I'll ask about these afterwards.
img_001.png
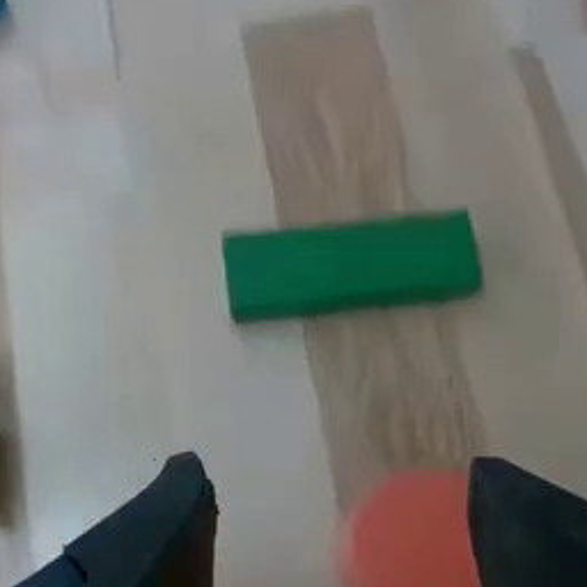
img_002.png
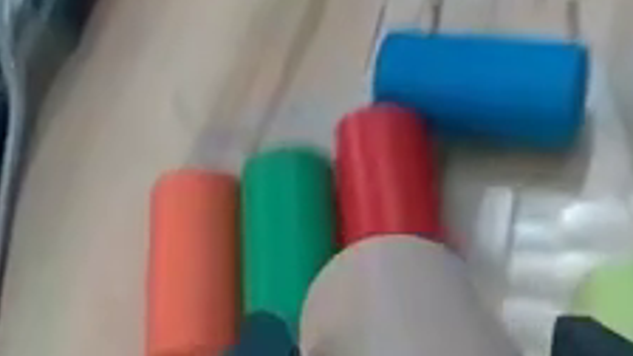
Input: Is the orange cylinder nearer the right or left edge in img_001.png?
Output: right
